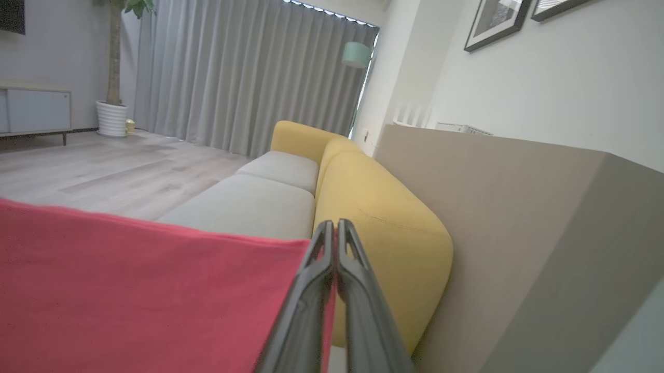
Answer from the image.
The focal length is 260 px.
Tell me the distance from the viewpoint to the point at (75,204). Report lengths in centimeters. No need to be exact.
142cm.
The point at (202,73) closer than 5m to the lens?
Yes.
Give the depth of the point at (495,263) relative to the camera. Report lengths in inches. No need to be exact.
20in.
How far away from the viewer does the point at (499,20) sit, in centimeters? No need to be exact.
110cm.
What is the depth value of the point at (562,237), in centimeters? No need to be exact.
40cm.
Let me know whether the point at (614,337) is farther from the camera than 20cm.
Yes.
